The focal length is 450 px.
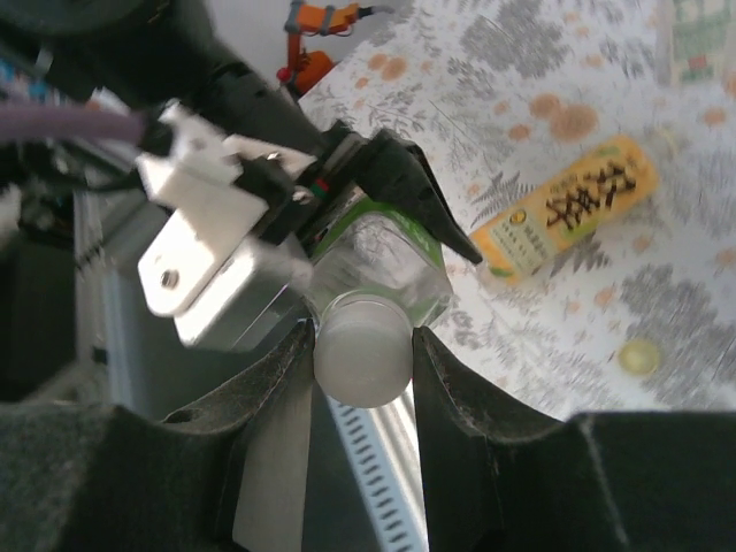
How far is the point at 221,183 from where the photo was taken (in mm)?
112

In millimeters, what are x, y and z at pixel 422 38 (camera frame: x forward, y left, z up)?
(638, -74, 334)

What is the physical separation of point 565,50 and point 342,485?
0.54 meters

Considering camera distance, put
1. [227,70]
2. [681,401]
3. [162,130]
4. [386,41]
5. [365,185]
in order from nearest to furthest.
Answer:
[162,130] → [365,185] → [227,70] → [681,401] → [386,41]

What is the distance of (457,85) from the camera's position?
575mm

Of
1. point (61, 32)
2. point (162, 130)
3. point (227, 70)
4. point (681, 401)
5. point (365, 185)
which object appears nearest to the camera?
point (162, 130)

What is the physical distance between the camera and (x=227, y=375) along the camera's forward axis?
0.62 m

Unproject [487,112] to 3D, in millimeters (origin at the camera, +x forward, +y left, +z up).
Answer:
(537, -139, 193)

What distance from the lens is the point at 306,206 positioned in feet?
0.42

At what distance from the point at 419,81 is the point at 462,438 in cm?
61.9

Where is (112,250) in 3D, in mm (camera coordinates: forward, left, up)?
(902, 518, 48)

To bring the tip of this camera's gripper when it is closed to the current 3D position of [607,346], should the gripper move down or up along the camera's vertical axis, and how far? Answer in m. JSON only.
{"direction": "down", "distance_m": 0.044}

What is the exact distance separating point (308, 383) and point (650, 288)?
368 millimetres

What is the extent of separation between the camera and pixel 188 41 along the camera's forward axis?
164mm

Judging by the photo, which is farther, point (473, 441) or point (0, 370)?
point (0, 370)

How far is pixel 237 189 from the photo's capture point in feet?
0.38

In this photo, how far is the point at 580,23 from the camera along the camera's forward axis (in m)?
0.51

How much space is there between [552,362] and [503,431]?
0.38m

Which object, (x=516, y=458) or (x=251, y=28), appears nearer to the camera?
(x=516, y=458)

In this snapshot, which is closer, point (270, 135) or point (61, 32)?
point (61, 32)

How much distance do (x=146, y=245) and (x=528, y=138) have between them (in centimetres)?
68.9

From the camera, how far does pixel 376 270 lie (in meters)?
0.18

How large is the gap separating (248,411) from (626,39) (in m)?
0.56

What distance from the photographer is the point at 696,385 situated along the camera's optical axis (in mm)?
348

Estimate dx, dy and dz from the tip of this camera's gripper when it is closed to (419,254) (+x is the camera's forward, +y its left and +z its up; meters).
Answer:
(0.039, -0.022, 0.027)

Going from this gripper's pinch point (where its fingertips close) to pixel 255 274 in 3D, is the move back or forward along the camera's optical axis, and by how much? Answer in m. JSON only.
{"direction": "back", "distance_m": 0.022}

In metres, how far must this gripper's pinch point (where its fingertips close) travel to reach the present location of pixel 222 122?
0.12
